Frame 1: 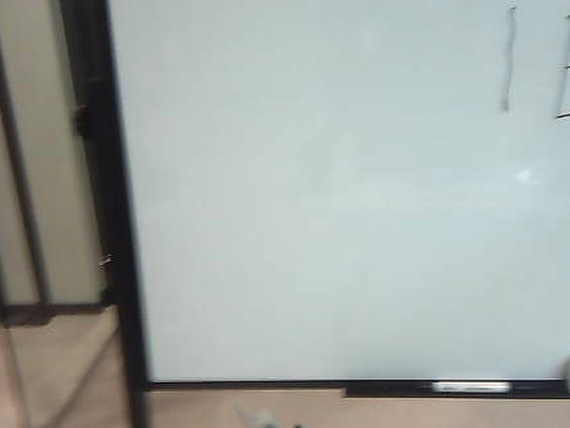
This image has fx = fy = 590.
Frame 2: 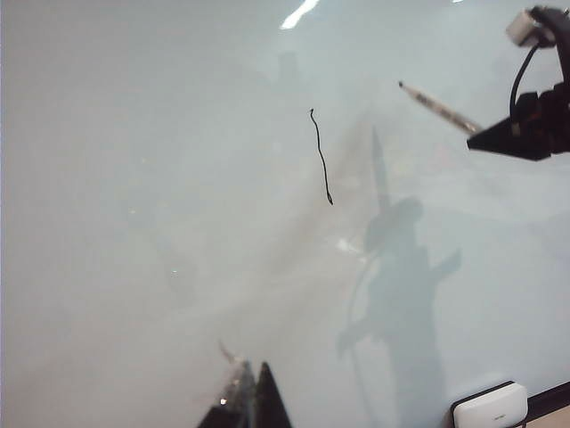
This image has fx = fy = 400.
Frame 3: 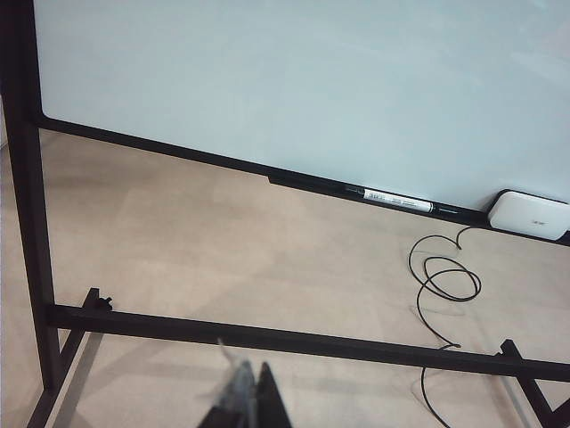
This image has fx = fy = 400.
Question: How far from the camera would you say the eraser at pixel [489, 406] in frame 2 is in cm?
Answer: approx. 63.8 cm

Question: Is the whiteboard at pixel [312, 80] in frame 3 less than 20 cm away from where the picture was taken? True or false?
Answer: false

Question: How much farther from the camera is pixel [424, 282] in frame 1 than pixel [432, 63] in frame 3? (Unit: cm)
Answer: 34.1 cm

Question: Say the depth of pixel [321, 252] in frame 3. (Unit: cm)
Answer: approx. 156.3 cm

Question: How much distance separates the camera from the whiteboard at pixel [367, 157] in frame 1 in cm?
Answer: approx. 77.6 cm

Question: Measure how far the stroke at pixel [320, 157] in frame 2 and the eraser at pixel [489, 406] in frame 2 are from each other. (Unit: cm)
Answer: approx. 47.6 cm

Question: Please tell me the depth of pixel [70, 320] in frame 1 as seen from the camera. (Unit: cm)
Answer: approx. 252.3 cm

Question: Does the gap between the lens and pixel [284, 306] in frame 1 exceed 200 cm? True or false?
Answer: false

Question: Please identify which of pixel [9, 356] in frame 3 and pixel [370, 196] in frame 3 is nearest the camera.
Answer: pixel [370, 196] in frame 3

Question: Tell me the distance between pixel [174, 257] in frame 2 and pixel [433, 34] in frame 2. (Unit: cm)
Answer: approx. 45.4 cm

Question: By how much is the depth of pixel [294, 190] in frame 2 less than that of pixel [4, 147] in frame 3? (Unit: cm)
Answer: 104.3 cm

